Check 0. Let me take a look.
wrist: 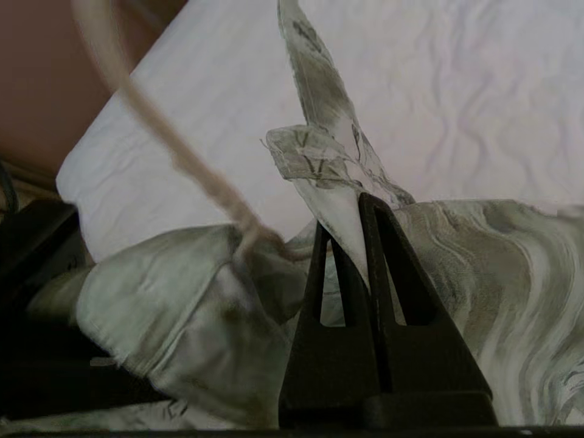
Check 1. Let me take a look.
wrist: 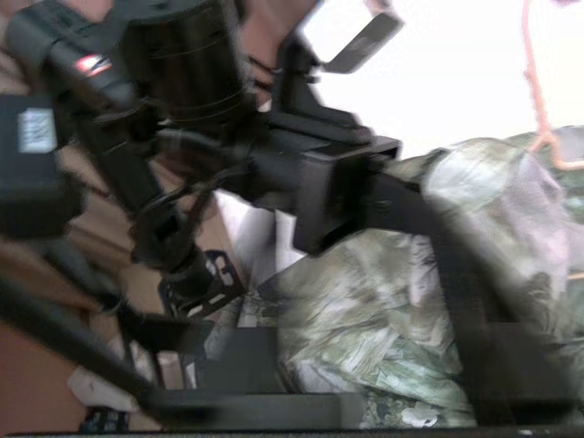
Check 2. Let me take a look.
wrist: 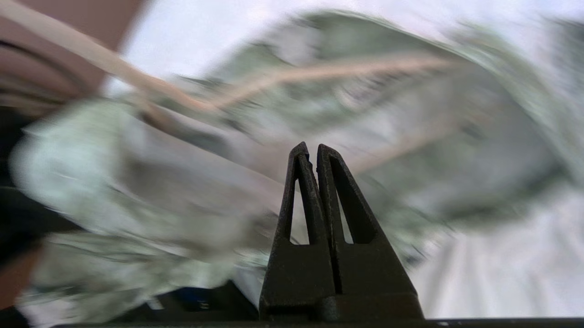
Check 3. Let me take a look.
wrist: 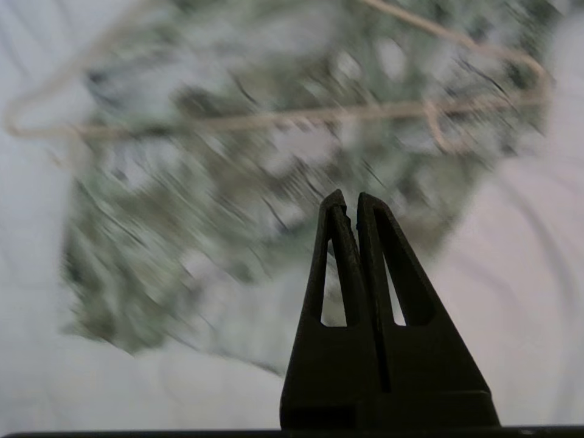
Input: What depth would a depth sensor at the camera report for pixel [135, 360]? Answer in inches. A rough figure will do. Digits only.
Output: 17
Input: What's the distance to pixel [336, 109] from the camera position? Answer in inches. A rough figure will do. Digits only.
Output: 11
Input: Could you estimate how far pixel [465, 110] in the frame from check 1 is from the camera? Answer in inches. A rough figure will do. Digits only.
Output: 28
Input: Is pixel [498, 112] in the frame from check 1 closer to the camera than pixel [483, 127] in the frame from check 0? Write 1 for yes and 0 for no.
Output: 0
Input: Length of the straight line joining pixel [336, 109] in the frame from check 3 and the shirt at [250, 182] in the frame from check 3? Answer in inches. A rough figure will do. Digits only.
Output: 3
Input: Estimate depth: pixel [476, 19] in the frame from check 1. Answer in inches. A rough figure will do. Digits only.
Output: 31
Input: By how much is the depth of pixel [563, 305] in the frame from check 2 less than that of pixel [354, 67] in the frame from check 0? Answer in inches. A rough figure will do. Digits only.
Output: 11
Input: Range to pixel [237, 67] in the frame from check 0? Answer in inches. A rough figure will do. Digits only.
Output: 29
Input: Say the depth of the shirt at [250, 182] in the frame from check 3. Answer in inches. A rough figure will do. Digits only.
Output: 11
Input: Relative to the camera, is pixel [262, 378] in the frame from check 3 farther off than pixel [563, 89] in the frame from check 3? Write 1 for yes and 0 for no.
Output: 1
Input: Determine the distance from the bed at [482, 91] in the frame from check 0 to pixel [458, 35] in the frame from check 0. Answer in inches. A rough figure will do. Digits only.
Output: 4
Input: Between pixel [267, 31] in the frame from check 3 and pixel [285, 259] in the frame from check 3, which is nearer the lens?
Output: pixel [267, 31] in the frame from check 3
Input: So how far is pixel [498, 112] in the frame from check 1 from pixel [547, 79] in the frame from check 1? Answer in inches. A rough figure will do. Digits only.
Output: 4
